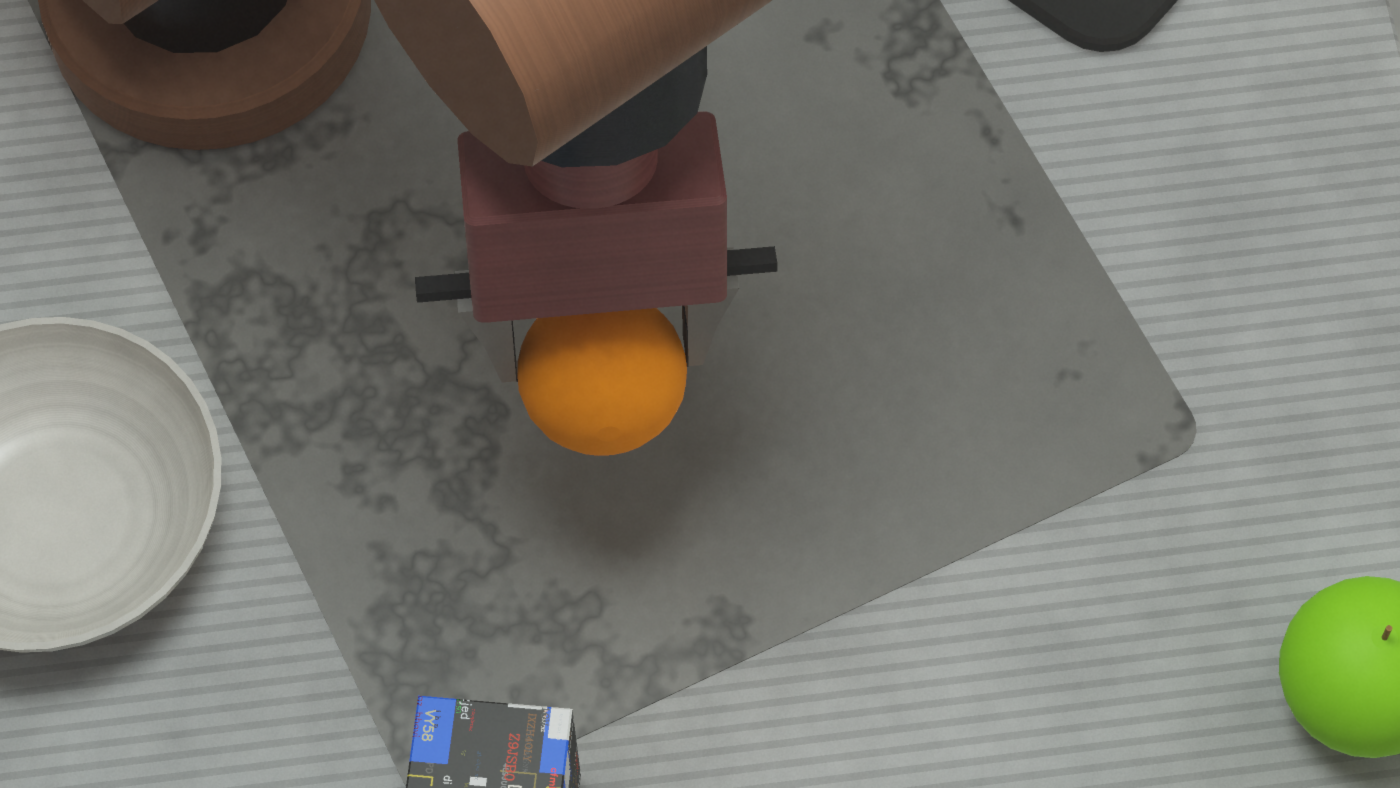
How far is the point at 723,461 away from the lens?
1434 millimetres

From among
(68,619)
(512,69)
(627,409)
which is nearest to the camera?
(512,69)

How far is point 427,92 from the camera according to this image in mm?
1508

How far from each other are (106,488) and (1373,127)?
1.849ft

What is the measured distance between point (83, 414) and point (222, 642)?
117mm

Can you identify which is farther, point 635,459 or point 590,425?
point 635,459

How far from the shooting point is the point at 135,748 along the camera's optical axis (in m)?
1.39

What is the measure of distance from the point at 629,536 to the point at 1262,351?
0.914 feet

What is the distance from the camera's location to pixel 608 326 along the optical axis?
1293 mm

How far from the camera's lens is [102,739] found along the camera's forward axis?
1.39 meters

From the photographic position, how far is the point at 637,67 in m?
1.12

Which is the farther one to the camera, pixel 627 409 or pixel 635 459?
pixel 635 459

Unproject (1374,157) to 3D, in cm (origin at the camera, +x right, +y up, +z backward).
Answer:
(29.1, 10.2, -149.2)

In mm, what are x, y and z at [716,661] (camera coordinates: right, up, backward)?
(7, -108, -1397)

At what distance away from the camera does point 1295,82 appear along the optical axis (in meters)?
1.51

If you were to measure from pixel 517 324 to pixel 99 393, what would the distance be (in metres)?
0.18

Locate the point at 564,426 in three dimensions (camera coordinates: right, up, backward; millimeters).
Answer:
(-51, -12, -1301)

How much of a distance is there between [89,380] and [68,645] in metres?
0.13

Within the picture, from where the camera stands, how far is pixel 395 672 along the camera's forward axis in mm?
1396

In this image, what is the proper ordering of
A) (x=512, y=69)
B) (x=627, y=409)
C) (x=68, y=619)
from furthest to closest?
(x=68, y=619) > (x=627, y=409) > (x=512, y=69)

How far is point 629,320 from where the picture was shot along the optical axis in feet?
4.25

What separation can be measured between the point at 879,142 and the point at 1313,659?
1.014 ft

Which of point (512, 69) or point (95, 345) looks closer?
point (512, 69)
